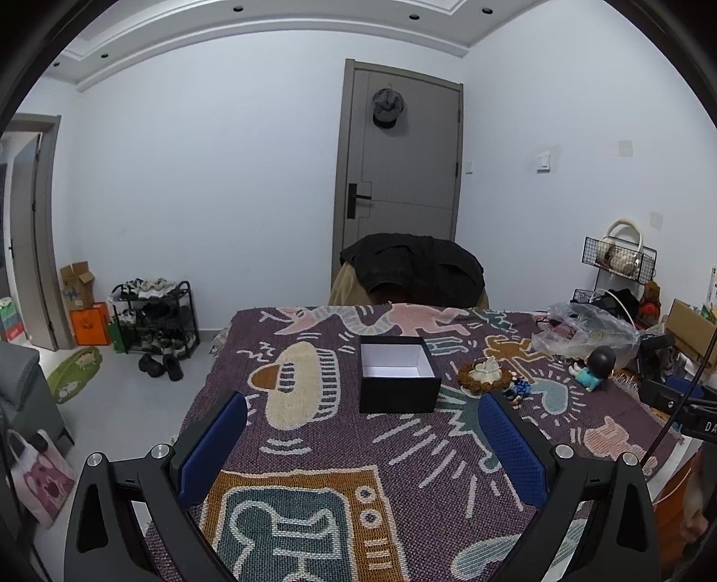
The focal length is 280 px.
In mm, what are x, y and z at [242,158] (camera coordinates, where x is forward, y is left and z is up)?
(1468, 767, 992)

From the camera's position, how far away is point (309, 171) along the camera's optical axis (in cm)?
159.4

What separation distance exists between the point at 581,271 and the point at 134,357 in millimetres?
2742

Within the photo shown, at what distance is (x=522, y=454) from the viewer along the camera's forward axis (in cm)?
6.9

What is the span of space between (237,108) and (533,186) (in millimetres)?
1836

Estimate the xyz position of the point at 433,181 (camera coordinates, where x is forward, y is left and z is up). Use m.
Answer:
(1.752, -0.512, 0.919)

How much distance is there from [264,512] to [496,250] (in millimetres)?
1627

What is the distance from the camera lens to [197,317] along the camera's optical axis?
5.921ft

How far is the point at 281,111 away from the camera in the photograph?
139.4 centimetres

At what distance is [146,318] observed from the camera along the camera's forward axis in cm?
147.8

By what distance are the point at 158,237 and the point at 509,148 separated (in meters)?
2.328

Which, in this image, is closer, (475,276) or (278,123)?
(475,276)

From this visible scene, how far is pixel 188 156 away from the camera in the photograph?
1364 mm

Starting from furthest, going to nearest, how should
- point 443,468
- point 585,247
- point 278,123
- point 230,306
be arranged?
point 230,306 > point 278,123 > point 585,247 > point 443,468

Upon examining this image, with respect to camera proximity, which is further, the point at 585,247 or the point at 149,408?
the point at 149,408

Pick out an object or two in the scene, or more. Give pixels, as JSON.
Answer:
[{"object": "box", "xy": [399, 374]}]

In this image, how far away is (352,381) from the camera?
42.1cm

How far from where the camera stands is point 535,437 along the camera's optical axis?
0.072 meters
